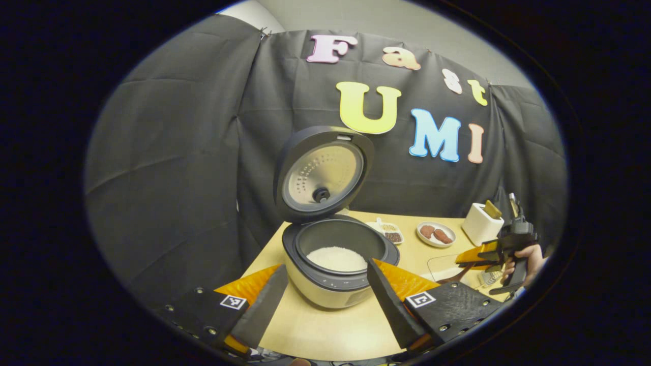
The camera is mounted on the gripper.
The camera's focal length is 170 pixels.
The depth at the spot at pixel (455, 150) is 0.77 m.
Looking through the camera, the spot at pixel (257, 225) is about 0.97 m away.
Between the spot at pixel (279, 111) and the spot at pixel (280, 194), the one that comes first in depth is the spot at pixel (280, 194).
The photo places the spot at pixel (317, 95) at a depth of 0.76 m.
